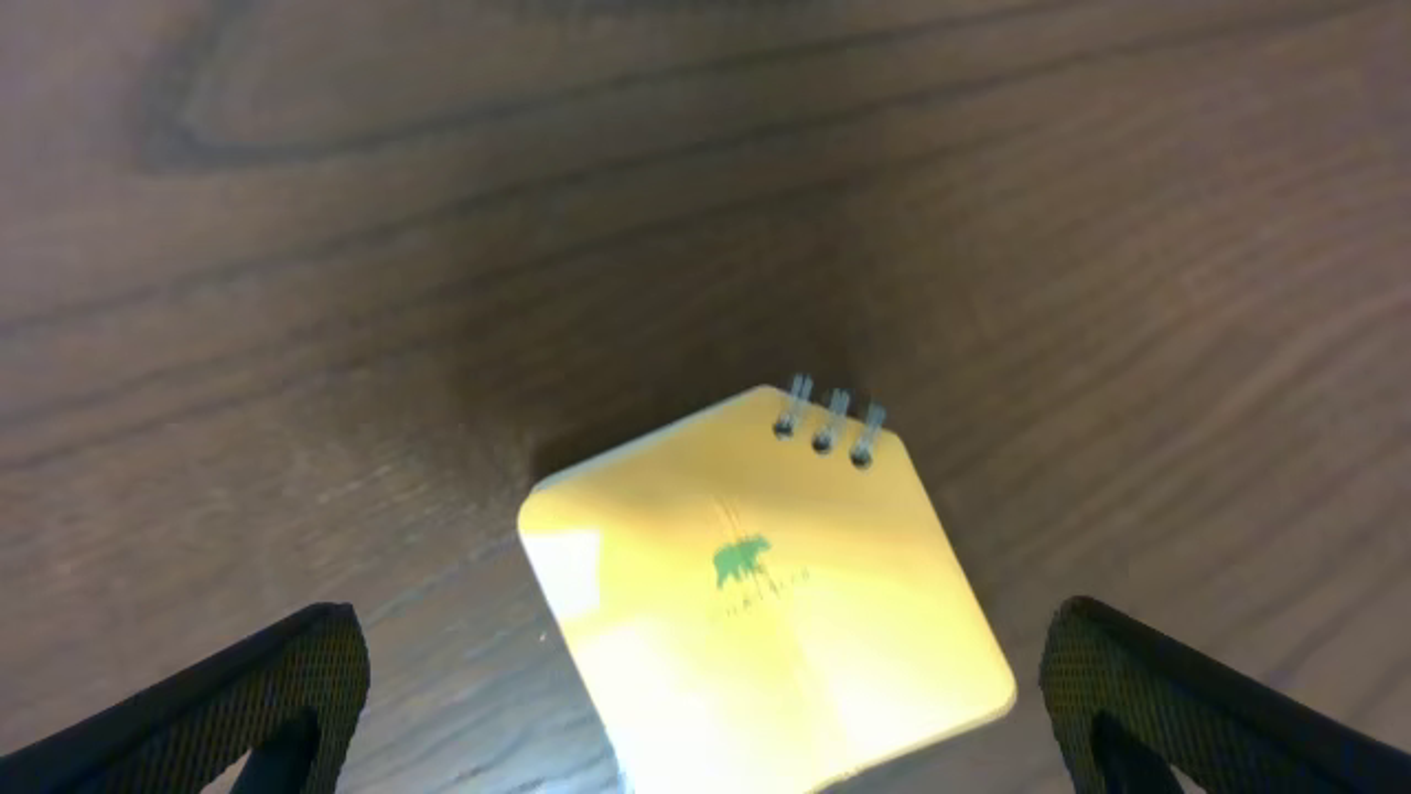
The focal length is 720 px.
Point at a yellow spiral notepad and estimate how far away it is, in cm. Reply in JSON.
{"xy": [772, 618], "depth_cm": 14.5}
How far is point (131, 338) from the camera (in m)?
0.160
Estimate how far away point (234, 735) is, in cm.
7.1
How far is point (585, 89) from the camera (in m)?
0.169
